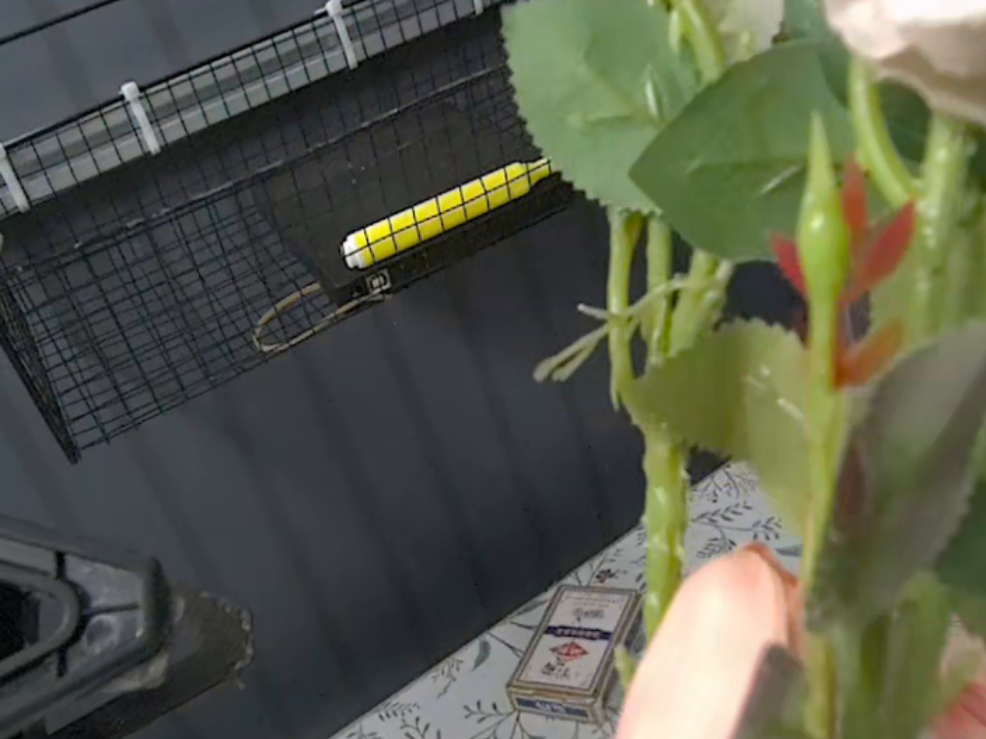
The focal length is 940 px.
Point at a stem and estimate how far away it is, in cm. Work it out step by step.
Location: (881, 160)
Edge pixels: (849, 68), (899, 206)
Apparent span = √((899 - 849)² + (206 - 68)²) = 147 px
Physical span ≈ 1.9 cm
Depth = focal length × physical span / apparent span = 940 × 1.9 / 147 = 12.1 cm
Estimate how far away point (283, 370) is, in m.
0.607
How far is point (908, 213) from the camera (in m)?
0.108
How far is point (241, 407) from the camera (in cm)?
60.1
